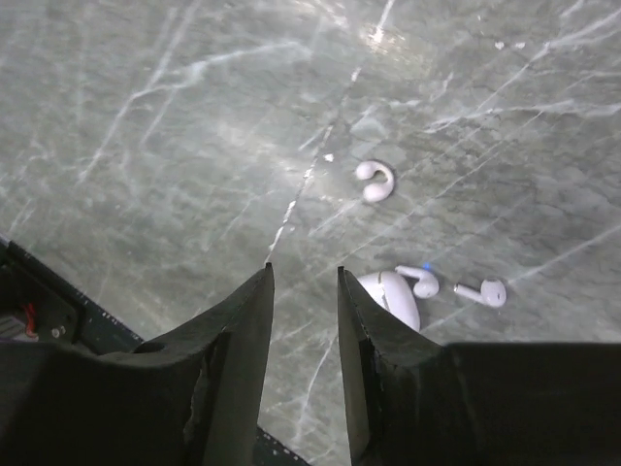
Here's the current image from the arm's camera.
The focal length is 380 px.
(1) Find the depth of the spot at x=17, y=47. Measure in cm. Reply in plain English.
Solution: The spot at x=17, y=47 lies at roughly 33.9 centimetres from the camera.
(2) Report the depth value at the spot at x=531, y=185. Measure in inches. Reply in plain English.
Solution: In this image, the depth of the spot at x=531, y=185 is roughly 9.0 inches.
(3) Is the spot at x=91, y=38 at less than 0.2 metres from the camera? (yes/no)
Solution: No
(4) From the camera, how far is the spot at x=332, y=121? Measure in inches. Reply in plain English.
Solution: The spot at x=332, y=121 sits 10.2 inches from the camera.
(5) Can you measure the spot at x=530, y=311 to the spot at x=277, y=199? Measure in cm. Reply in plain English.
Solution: From the spot at x=530, y=311 to the spot at x=277, y=199 it is 19.1 centimetres.
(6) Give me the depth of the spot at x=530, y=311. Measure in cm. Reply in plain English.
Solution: From where the picture was taken, the spot at x=530, y=311 is about 24.8 centimetres away.
